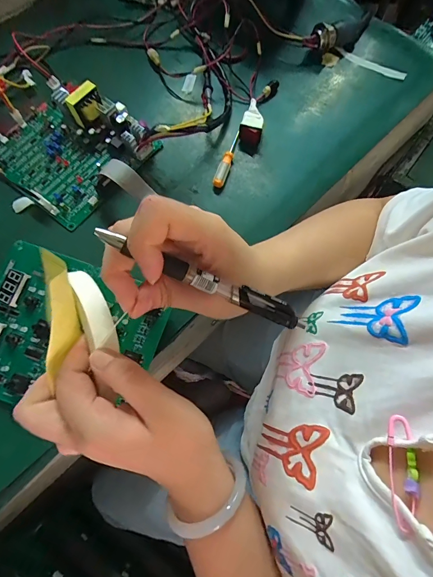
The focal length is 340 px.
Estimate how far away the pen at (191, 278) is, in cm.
21.0
